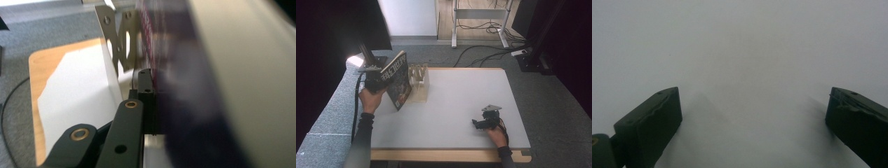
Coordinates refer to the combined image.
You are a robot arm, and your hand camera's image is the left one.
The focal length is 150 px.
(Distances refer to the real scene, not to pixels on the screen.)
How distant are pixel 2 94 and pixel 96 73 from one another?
1.033m

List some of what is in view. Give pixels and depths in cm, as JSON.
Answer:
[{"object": "rack", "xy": [120, 42], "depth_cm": 24.2}]

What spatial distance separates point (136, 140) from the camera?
0.057 meters

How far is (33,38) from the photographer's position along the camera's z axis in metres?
1.230

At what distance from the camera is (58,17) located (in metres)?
1.403

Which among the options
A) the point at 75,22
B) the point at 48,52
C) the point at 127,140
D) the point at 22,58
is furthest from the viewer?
the point at 75,22

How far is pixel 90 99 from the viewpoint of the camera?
30.0cm

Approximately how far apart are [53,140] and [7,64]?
3.956 feet

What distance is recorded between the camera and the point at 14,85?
1.002 m

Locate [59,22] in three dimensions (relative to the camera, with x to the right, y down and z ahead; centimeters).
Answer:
(-81.2, -56.5, 137.0)

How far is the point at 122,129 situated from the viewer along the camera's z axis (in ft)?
0.204

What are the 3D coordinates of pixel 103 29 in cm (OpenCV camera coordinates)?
(-5.9, -7.3, 20.1)

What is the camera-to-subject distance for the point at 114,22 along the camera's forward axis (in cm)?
20.8

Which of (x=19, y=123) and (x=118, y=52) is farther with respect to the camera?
(x=19, y=123)

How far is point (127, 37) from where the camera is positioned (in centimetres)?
24.0

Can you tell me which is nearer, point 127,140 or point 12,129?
point 127,140

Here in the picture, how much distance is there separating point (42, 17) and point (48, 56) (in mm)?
1361

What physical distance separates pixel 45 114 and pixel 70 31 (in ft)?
4.171
